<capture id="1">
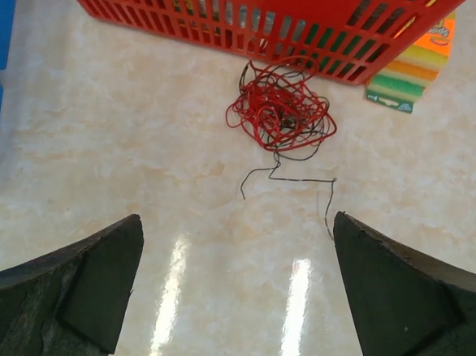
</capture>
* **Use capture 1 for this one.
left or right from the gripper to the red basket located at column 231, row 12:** Left
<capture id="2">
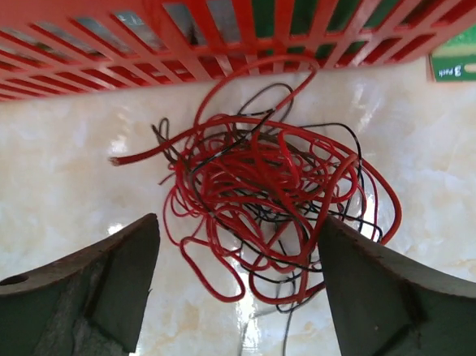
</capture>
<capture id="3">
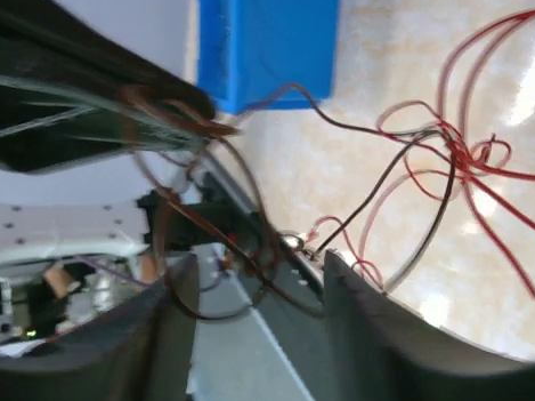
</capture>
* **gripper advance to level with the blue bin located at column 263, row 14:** 27.4 cm
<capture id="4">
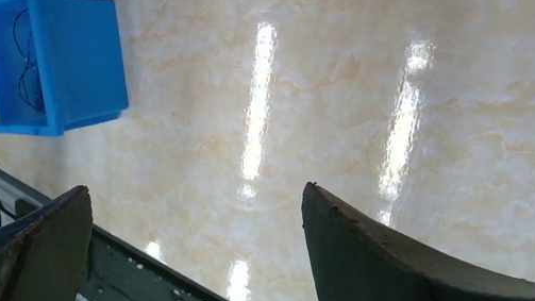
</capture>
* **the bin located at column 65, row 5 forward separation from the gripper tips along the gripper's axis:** 29.8 cm
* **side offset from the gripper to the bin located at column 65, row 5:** Left: 14.3 cm
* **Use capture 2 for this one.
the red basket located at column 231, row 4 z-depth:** 11.3 cm
